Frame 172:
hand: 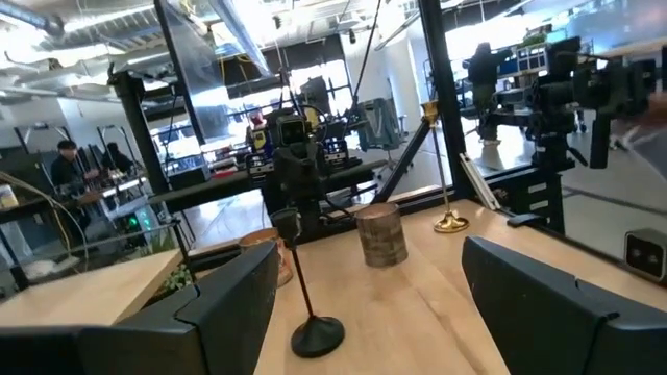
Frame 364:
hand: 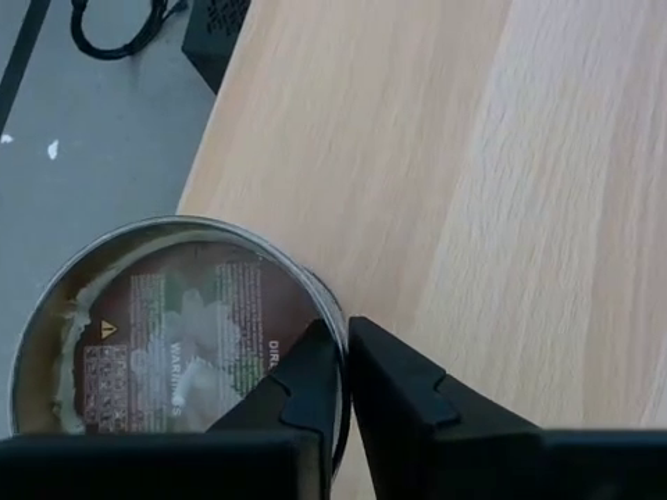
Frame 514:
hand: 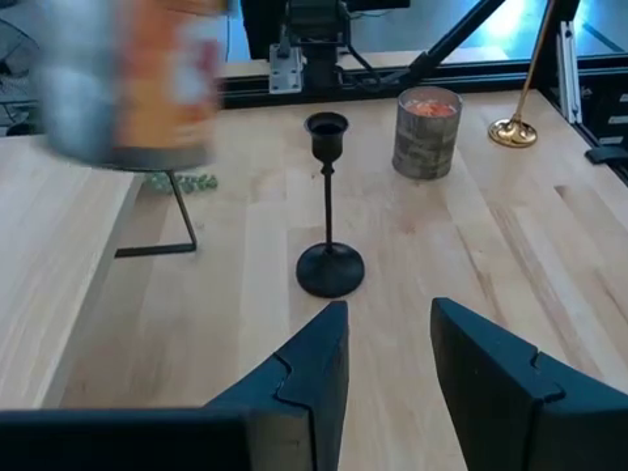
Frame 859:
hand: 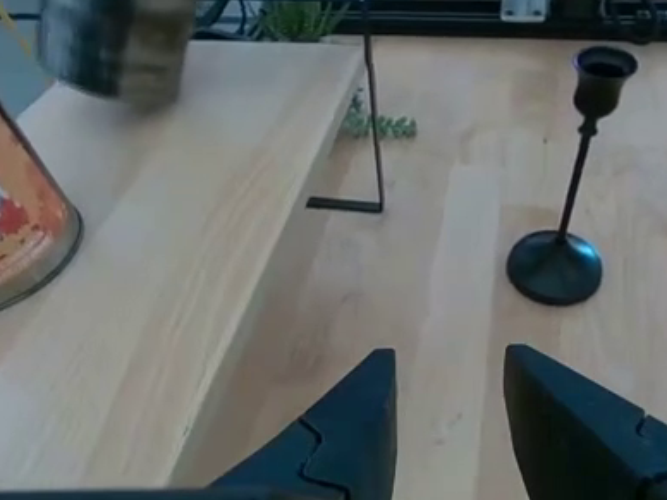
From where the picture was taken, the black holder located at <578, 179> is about 0.33 m away.
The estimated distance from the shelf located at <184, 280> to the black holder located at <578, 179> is 0.24 m.
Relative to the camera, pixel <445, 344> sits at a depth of 0.37 m.
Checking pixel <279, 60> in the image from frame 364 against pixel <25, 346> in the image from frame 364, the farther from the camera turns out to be pixel <279, 60> in the image from frame 364.
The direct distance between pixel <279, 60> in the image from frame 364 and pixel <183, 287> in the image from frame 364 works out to 0.12 m.
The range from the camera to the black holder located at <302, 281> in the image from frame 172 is 0.41 m.
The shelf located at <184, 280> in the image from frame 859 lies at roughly 0.25 m from the camera.
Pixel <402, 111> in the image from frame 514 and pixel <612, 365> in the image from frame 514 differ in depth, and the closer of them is pixel <612, 365> in the image from frame 514.
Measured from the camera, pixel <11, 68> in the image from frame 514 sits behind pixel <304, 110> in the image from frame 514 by 1.64 m.
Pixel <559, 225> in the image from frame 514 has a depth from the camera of 0.46 m.
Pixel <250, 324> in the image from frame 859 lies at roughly 0.24 m from the camera.
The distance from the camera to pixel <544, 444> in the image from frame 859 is 0.08 m.
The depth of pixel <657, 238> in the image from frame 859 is 0.41 m.
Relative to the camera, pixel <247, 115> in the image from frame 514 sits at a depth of 0.67 m.
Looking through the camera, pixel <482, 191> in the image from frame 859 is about 0.47 m away.
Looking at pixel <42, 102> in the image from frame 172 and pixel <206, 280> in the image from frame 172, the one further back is pixel <42, 102> in the image from frame 172.
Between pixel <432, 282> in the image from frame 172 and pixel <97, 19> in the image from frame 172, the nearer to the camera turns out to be pixel <432, 282> in the image from frame 172.
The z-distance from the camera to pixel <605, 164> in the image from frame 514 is 0.54 m.
